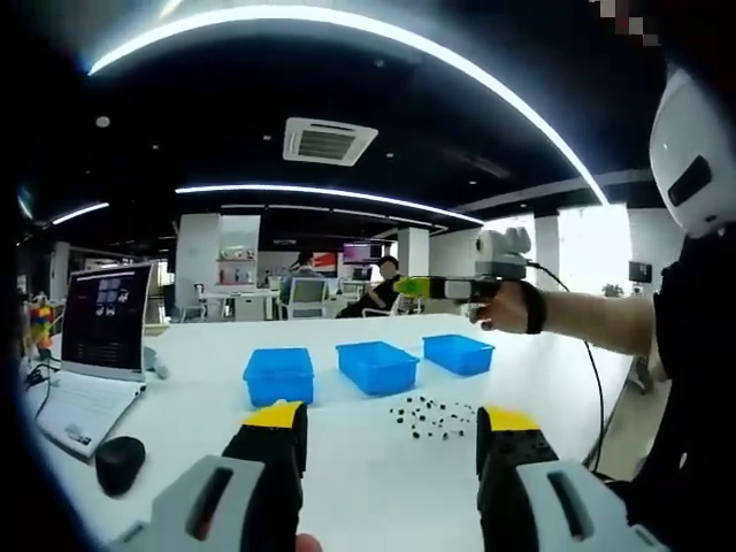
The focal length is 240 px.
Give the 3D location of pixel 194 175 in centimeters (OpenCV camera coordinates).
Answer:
(-279.5, -179.5, 238.5)

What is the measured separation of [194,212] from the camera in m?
3.730

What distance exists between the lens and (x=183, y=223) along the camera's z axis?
3639 millimetres

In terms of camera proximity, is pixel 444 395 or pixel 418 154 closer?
pixel 444 395

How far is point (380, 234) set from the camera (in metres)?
5.300

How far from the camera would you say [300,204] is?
4361mm

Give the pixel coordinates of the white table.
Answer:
(184,408)

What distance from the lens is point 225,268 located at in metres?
3.365

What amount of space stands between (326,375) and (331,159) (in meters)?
2.817

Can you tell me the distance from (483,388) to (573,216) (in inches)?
184.65

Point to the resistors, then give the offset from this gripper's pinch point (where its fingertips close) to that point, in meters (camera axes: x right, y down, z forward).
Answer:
(422, 418), offset (0.059, 0.131, 0.208)

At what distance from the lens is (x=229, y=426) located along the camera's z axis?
257 millimetres

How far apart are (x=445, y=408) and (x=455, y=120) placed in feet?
8.485

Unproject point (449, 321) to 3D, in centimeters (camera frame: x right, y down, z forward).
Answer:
(32.8, 12.2, 121.4)

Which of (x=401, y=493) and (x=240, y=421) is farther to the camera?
(x=240, y=421)

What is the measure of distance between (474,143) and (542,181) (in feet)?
5.042

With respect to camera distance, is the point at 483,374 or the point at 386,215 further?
the point at 386,215

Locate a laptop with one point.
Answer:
(104,332)

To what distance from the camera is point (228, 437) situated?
23.1 centimetres

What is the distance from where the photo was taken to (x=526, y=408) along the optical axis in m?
0.326
